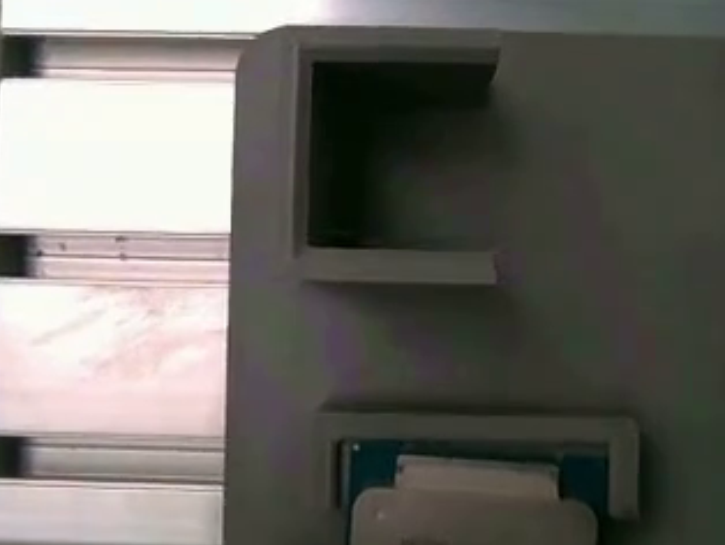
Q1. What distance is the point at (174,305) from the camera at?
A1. The depth of the point at (174,305) is 0.183 meters.

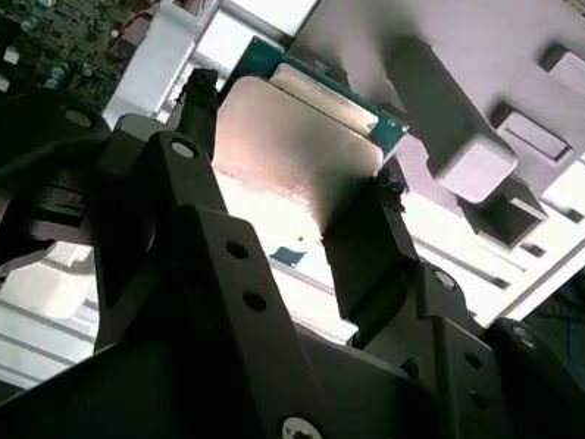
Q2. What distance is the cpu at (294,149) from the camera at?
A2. The depth of the cpu at (294,149) is 0.144 meters.

